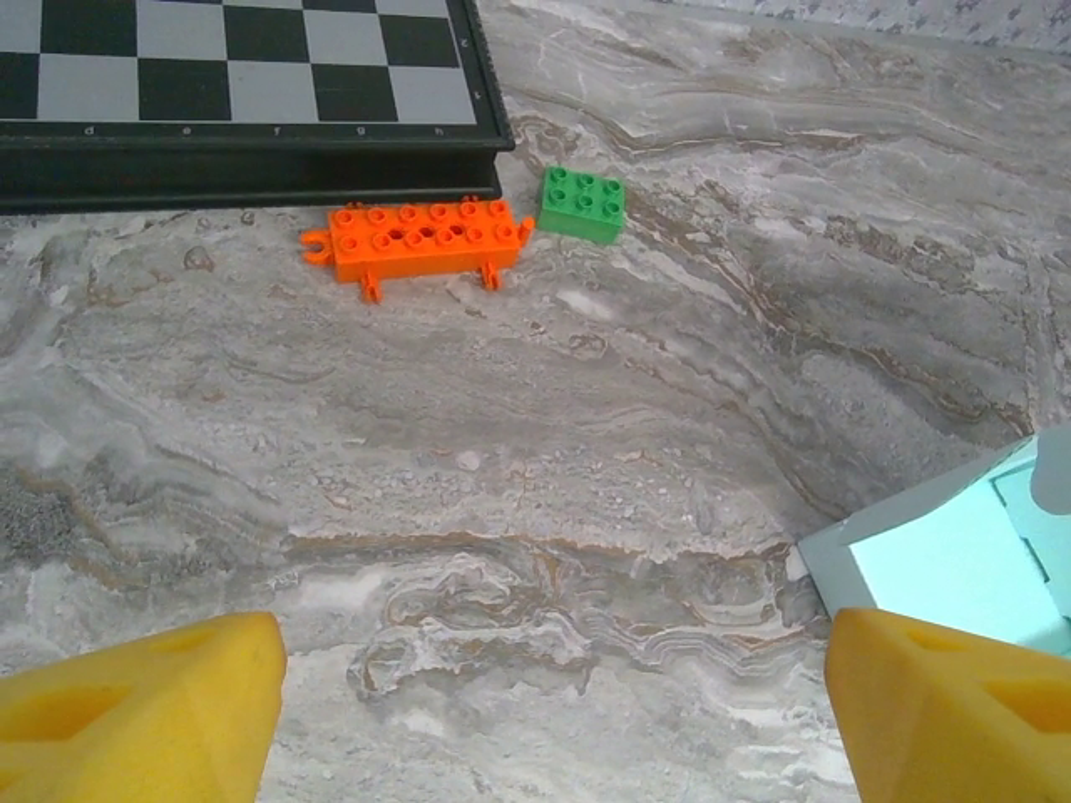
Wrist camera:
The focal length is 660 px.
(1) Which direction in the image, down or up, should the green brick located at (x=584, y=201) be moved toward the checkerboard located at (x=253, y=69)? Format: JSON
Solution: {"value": "up"}
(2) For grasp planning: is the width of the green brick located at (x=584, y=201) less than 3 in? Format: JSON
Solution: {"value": true}
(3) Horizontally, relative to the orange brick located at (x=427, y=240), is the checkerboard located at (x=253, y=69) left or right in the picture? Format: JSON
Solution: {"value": "left"}
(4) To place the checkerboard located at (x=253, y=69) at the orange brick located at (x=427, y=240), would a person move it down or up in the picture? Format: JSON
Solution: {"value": "down"}
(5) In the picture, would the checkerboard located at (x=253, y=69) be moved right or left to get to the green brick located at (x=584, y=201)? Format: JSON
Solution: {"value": "right"}
